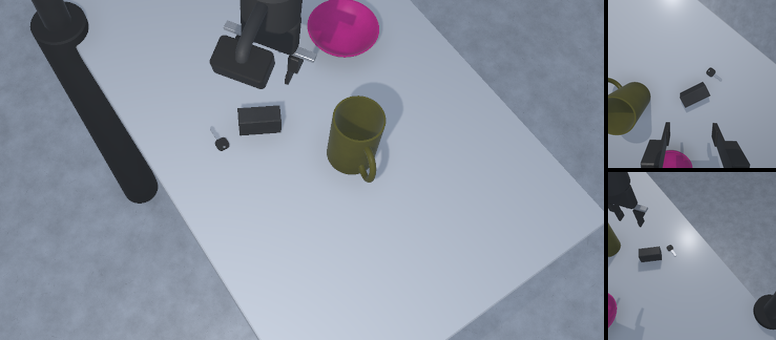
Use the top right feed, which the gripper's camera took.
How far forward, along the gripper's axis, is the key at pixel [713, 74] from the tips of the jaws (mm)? 171 millimetres
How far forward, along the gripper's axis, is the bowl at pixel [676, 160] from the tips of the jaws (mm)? 165 millimetres
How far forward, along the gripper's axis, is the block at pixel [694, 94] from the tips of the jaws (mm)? 132 millimetres
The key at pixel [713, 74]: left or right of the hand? right
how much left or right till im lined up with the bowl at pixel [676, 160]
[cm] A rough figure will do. 3 centimetres left
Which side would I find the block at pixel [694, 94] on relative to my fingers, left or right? right
